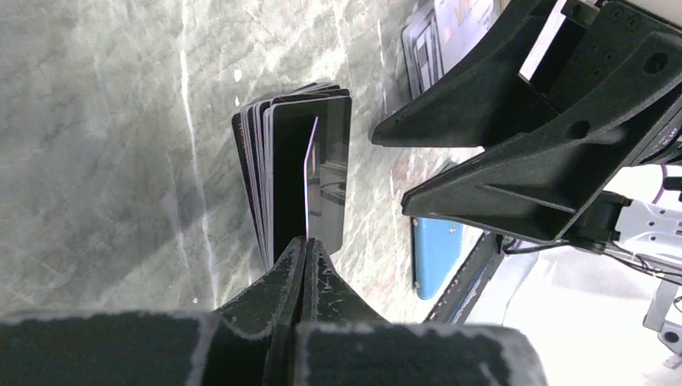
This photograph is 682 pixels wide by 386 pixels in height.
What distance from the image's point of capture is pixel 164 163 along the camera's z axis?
0.452 feet

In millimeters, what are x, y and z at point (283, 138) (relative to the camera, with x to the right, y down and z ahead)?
(-24, -23, 163)

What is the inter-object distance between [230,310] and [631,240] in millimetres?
596

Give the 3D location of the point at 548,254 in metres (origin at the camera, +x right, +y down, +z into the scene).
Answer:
(0.544, 0.162, 1.040)

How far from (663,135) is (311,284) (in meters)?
0.201

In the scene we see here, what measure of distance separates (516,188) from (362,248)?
115mm

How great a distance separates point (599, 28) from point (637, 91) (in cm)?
5.1

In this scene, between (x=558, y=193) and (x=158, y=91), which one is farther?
(x=558, y=193)

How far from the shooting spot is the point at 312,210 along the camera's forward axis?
188 mm

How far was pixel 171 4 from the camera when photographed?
125mm

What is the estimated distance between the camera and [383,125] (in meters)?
0.231

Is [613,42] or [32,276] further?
[613,42]

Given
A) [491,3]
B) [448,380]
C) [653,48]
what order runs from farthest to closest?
[491,3]
[653,48]
[448,380]

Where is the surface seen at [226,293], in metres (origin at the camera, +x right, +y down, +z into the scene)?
(-0.053, 0.047, 0.178)

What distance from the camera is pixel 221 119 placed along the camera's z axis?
152mm

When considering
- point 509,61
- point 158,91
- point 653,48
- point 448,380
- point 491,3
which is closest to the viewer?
point 448,380

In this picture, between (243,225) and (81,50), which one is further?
(243,225)

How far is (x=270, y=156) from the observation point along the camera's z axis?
6.32 inches

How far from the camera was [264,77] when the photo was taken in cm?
16.4

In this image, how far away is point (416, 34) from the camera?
0.237 m

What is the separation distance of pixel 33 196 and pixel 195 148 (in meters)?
0.054

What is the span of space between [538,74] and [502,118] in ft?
0.102

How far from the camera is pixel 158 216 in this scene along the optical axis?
0.462 ft
